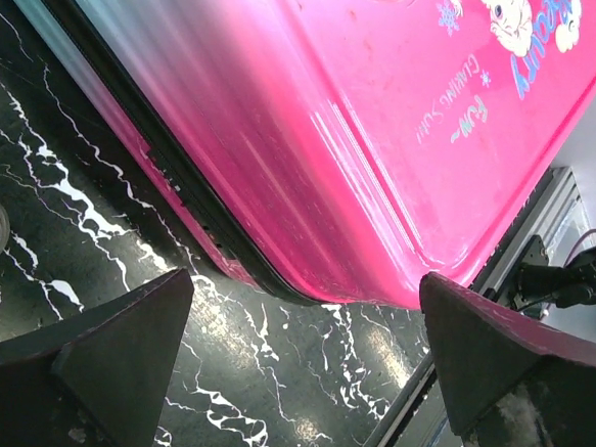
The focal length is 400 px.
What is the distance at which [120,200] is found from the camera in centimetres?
34.0

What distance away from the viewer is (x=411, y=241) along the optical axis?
19.6cm

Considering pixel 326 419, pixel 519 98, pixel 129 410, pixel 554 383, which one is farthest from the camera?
pixel 326 419

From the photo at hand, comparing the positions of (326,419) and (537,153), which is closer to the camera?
(537,153)

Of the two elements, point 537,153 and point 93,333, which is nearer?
point 93,333

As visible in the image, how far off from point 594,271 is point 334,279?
537 mm

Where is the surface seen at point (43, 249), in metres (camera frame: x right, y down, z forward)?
(-0.196, 0.020, 0.309)

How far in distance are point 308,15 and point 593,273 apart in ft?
1.988

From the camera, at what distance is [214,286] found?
383 millimetres

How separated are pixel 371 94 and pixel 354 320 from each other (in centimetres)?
34.6

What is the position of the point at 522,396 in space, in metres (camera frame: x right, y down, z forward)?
(0.045, 0.035, 0.078)

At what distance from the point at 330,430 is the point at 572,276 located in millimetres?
438

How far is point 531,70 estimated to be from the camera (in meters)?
0.266

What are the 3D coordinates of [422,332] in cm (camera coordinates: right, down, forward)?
(17.4, 15.2, 54.8)

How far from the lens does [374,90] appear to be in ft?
0.608

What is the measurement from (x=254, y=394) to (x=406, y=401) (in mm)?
238

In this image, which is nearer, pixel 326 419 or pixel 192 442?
pixel 192 442

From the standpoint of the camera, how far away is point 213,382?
379mm

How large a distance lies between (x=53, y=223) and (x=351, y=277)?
24.4cm

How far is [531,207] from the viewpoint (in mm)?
752

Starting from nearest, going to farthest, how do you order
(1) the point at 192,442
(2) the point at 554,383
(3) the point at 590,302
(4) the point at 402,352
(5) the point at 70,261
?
(2) the point at 554,383
(5) the point at 70,261
(1) the point at 192,442
(4) the point at 402,352
(3) the point at 590,302

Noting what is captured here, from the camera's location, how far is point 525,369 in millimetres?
76

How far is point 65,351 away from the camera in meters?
0.075
